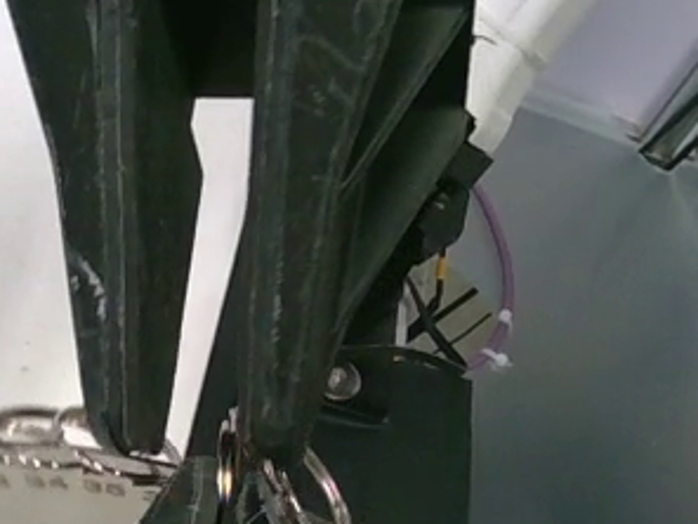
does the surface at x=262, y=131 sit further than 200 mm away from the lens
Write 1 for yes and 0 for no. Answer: 0
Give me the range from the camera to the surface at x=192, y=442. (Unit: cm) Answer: 48.2
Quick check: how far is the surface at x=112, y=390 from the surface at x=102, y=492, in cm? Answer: 6.2
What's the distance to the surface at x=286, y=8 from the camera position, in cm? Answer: 11.9
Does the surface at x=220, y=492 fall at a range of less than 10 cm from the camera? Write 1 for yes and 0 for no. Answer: 0
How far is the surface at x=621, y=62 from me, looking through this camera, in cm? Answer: 80.5
